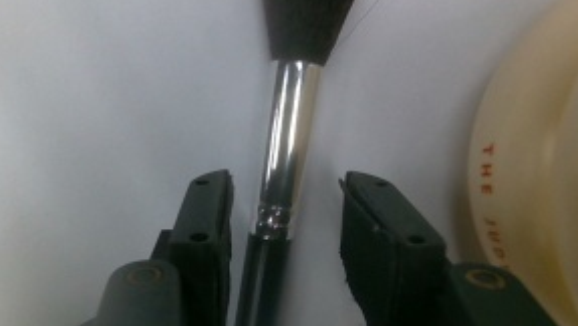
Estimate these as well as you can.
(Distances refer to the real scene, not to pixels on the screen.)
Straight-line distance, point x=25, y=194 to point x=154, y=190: 38mm.
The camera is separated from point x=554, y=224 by 90mm.
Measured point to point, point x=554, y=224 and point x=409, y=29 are 62mm apart.
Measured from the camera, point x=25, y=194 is 120mm away.
